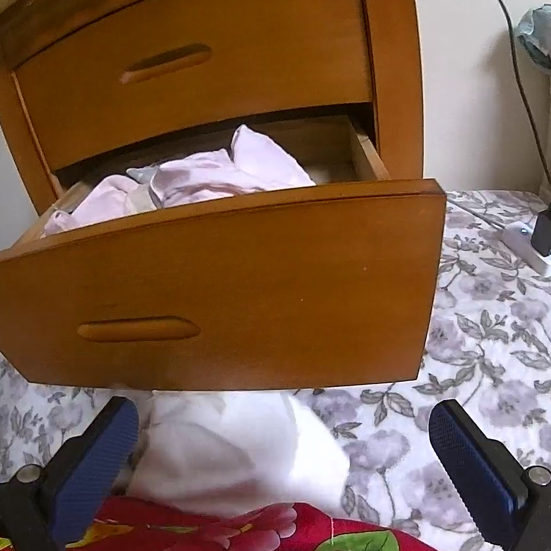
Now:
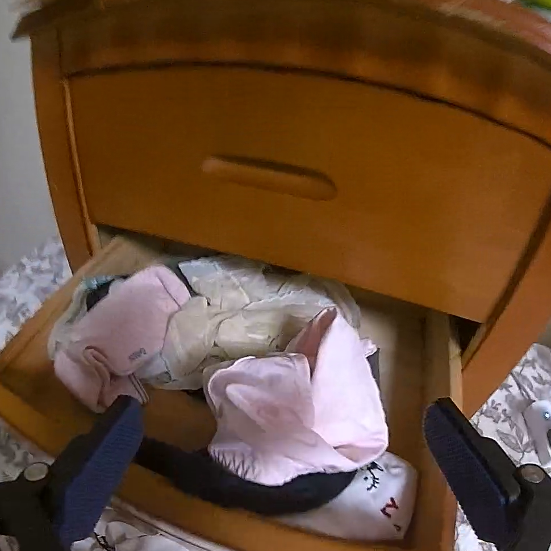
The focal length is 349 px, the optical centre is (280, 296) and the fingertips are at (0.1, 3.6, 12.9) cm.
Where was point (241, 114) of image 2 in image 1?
[135, 34]
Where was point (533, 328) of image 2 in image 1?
[409, 87]
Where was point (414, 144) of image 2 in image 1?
out of view
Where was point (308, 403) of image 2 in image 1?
[238, 178]
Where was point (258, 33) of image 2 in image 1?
out of view
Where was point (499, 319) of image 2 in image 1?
[377, 89]
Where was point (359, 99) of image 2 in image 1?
out of view
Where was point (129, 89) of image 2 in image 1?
[59, 55]
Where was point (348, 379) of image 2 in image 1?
[266, 157]
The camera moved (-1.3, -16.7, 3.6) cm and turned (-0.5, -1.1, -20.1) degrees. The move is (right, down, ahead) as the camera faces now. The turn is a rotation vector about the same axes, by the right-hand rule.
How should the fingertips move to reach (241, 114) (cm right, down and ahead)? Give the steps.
Same point in image 1: (135, 34)
Lens distortion: too large to triangulate
Depth by eye ≈ 20.6 cm
Right of the camera ≈ -2.6 cm
Down from the camera ≈ -12.0 cm
From the fingertips = (right, down, depth) - fingertips = (-2.6, -12.0, 20.6) - (0.1, 3.6, 12.9) = (-2.7, -15.6, 7.7) cm
Between the fingers? no
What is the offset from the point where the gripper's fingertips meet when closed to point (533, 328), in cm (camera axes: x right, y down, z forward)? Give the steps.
Same point in image 1: (409, 87)
Lens distortion: too large to triangulate
Depth by eye ≈ 22.2 cm
Right of the camera ≈ 19.9 cm
Down from the camera ≈ 2.4 cm
From the fingertips = (right, down, depth) - fingertips = (19.9, 2.4, 22.2) - (0.1, 3.6, 12.9) = (19.8, -1.2, 9.3) cm
Between the fingers? no
